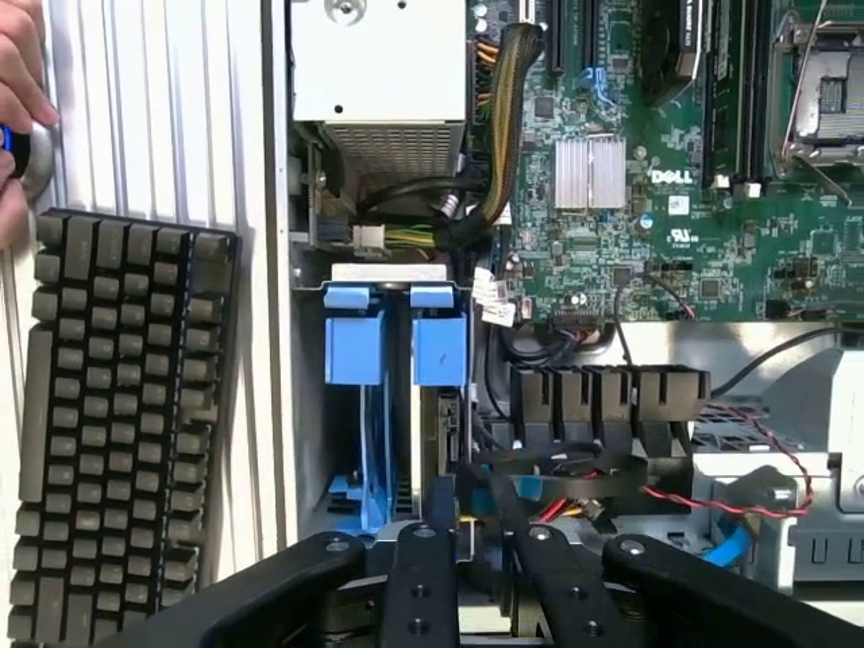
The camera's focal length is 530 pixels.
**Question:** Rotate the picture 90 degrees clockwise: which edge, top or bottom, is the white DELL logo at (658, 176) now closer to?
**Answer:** bottom

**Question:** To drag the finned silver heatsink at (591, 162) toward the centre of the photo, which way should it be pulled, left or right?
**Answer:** left

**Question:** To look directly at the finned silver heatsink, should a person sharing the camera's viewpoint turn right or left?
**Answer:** right

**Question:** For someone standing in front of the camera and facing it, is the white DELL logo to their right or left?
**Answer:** left

